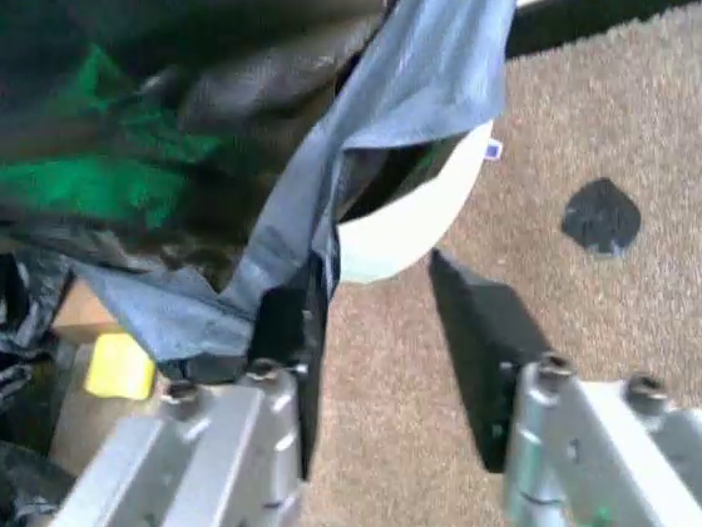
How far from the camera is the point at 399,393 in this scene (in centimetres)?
42.2

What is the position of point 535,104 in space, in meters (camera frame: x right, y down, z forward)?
(0.214, -0.138, 0.484)

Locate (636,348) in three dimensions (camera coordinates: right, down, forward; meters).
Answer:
(0.250, 0.056, 0.363)

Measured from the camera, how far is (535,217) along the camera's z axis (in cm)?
43.9

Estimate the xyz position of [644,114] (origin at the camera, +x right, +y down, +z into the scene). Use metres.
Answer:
(0.303, -0.115, 0.433)

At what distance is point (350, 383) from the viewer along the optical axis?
446 mm

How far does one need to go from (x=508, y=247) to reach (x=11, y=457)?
599mm

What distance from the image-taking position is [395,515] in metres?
0.378

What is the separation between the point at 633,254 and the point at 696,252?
0.046 meters

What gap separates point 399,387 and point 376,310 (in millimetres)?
73

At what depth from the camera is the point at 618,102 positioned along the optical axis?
1.470 ft

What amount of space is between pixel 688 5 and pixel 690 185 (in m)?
0.170

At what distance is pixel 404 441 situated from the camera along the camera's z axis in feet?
1.318

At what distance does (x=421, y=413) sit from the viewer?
1.333ft

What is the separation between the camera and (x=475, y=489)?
36.4 centimetres

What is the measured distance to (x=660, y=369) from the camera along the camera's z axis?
13.83 inches

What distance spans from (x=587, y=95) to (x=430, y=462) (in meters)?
0.346

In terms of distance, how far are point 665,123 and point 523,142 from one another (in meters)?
0.131
